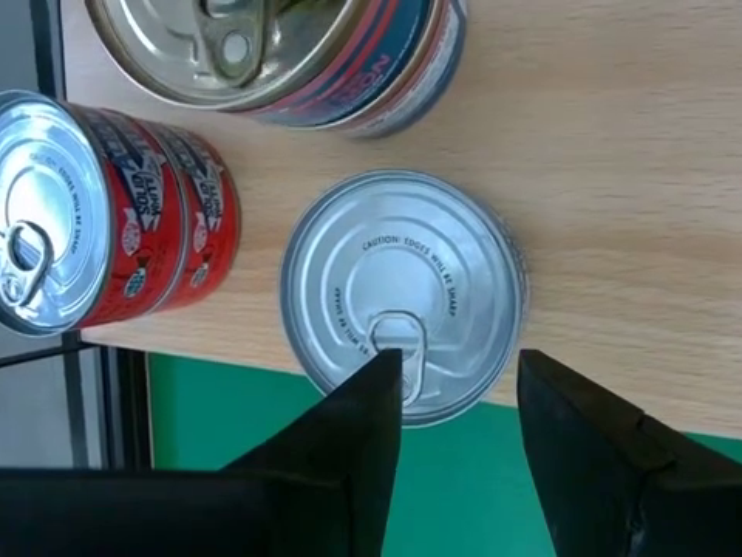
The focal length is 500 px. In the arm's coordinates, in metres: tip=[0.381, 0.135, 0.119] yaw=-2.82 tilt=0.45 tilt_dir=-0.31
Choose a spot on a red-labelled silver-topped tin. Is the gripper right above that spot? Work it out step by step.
Red-labelled silver-topped tin: pixel (82, 209)
Spot straight below the gripper: (510, 330)
Error right in the image ≈ -0.135 m
Error up in the image ≈ 0.039 m
Image right, in the arm's axes = (cos(yaw), sin(yaw)) = (cos(-2.82), sin(-2.82)) = (-0.949, -0.316)
Image up, in the arm's axes = (-sin(yaw), cos(yaw)) = (0.316, -0.949)
Move = error right × image right + error up × image up = -0.135 × (-0.949, -0.316) + 0.039 × (0.316, -0.949) = (0.140, 0.006) m
Goal = tip + move = (0.381, 0.135) + (0.140, 0.006) = (0.521, 0.141) m
Distance to move = √(0.140² + 0.006²) = 0.140 m
Lined up (within 0.02 m)? 0.140 ≥ 0.02, so no
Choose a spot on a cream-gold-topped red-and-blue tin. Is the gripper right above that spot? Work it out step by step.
Cream-gold-topped red-and-blue tin: pixel (283, 56)
Spot straight below the gripper: (510, 330)
Error right in the image ≈ -0.041 m
Error up in the image ≈ 0.070 m
Image right, in the arm's axes = (cos(yaw), sin(yaw)) = (cos(-2.82), sin(-2.82)) = (-0.949, -0.316)
Image up, in the arm's axes = (-sin(yaw), cos(yaw)) = (0.316, -0.949)
Move = error right × image right + error up × image up = -0.041 × (-0.949, -0.316) + 0.070 × (0.316, -0.949) = (0.061, -0.053) m
Goal = tip + move = (0.381, 0.135) + (0.061, -0.053) = (0.442, 0.082) m
Distance to move = √(0.061² + (-0.053)²) = 0.081 m
Lined up (within 0.02 m)? 0.081 ≥ 0.02, so no
